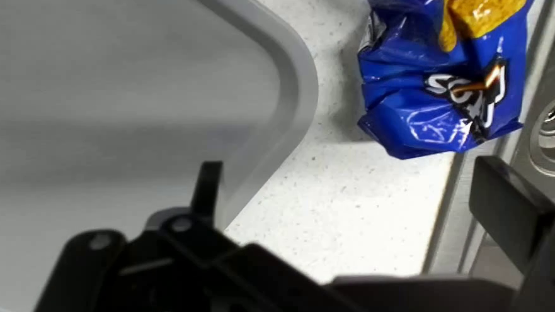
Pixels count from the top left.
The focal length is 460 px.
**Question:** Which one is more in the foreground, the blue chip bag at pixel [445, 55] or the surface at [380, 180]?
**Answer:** the blue chip bag at pixel [445, 55]

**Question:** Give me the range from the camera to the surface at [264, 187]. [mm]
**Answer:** 318 mm

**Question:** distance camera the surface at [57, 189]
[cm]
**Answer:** 29.1 cm

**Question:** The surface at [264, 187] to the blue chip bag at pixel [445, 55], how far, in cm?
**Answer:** 15.0 cm

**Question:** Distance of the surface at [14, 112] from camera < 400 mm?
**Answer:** yes

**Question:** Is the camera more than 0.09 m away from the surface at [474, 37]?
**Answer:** yes

